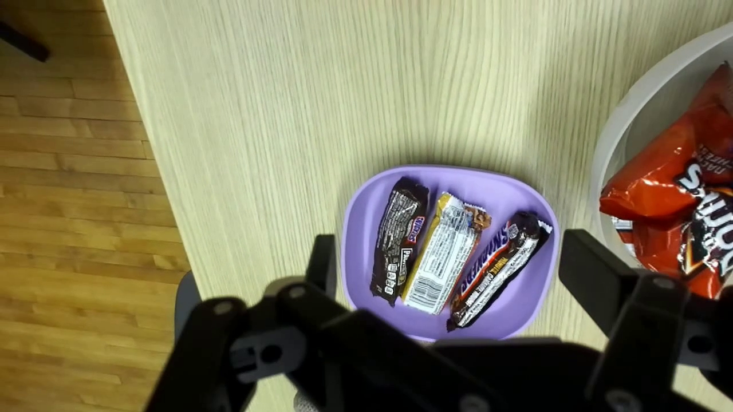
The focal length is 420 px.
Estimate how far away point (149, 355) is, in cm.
169.2
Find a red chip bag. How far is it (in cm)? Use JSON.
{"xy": [663, 177], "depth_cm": 25.2}
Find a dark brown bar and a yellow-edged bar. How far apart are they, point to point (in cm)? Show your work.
Dark brown bar: at (400, 240), depth ≈ 37.3 cm
Yellow-edged bar: at (441, 254), depth ≈ 37.0 cm
Gap across the image ≈ 3.8 cm
Depth gap = 37.3 − 37.0 = 0.3 cm
Total distance = √(gap across the image² + depth gap²) = √(3.8² + 0.3²) = 3.8 cm
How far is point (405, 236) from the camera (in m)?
0.373
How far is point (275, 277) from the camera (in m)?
0.451
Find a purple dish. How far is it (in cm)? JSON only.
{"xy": [358, 246], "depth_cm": 40.4}
